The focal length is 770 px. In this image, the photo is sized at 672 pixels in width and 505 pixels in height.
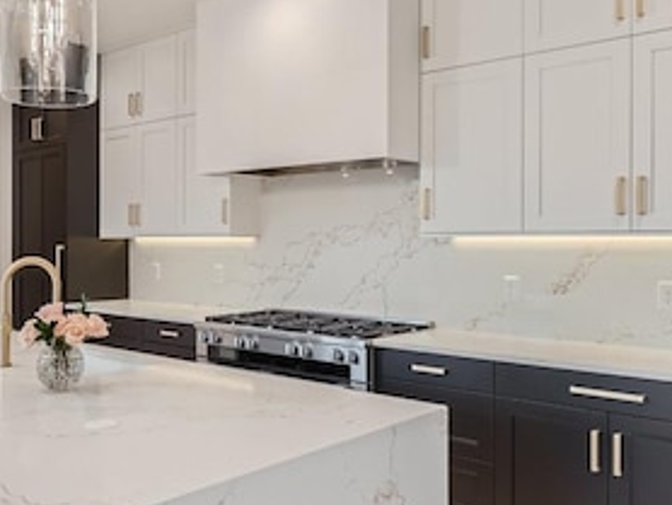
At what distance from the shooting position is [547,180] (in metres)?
3.38

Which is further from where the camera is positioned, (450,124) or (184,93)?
(184,93)

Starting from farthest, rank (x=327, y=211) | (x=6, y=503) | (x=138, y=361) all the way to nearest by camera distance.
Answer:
(x=327, y=211) > (x=138, y=361) > (x=6, y=503)

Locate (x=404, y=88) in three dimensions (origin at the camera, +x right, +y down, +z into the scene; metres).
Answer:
(0.30, -0.75, 3.65)

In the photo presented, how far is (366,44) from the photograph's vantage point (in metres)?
3.60

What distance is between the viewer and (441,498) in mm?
2097

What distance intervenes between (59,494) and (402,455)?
900 millimetres

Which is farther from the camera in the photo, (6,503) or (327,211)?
(327,211)

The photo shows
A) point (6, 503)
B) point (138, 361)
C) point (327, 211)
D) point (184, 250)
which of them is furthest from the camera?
point (184, 250)

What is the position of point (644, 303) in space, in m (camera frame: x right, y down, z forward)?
(1.25, 0.21, 3.43)

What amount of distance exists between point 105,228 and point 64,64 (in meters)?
3.07

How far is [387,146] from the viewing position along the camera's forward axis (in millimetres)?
3549

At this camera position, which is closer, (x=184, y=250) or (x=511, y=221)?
(x=511, y=221)

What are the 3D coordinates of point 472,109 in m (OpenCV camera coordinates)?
(0.59, -0.63, 3.59)

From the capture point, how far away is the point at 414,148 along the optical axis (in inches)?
147

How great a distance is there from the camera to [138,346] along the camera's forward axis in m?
4.59

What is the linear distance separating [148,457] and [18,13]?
4.55ft

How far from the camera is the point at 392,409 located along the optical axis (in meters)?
2.06

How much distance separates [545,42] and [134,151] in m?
2.73

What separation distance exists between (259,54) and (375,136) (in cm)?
88

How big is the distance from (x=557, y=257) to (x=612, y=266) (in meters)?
0.24

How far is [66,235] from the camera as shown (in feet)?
17.1

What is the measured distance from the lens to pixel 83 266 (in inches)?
206
